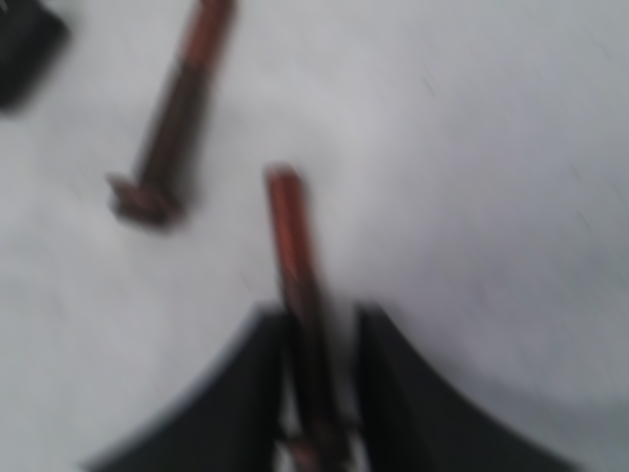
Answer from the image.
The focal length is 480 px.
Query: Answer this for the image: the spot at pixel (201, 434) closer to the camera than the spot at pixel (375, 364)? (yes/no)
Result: yes
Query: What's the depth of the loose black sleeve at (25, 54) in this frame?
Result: about 5.6 inches
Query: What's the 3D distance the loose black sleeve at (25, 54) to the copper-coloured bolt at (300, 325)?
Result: about 4.4 inches
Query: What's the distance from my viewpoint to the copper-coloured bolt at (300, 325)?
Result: about 4.5 inches
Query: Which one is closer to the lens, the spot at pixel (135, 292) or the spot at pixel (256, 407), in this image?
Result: the spot at pixel (256, 407)
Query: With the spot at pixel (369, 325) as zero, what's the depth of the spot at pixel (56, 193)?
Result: about 1.5 inches
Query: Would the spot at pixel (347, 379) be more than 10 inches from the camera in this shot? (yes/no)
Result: no
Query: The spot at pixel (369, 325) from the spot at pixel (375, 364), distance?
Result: about 0.5 inches
